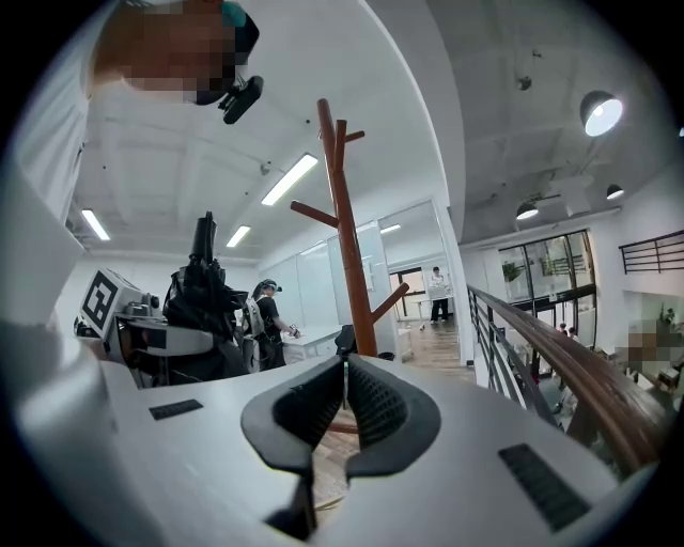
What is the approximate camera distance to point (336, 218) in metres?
0.285

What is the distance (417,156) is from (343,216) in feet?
9.665

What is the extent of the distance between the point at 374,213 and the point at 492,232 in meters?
3.583

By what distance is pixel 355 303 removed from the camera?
26.1 cm

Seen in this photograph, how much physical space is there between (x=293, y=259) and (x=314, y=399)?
4286 mm

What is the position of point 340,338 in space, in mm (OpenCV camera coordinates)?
(-47, 904, 2182)

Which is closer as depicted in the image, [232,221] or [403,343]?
[403,343]

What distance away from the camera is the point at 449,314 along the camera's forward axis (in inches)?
172.82

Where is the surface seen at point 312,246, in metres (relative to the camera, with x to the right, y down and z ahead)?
(-0.728, -0.653, 3.699)

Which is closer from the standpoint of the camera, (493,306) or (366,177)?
(493,306)

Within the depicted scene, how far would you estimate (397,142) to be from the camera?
2051 mm

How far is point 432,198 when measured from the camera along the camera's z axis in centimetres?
222.9

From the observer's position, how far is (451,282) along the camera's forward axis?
2064 mm

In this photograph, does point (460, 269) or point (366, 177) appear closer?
point (460, 269)

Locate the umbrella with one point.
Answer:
[201, 292]

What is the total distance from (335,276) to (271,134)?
2.696 m

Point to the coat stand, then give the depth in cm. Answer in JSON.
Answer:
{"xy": [345, 252], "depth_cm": 27.5}

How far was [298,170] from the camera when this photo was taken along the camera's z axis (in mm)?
1991

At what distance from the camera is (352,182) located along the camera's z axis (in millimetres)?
2869
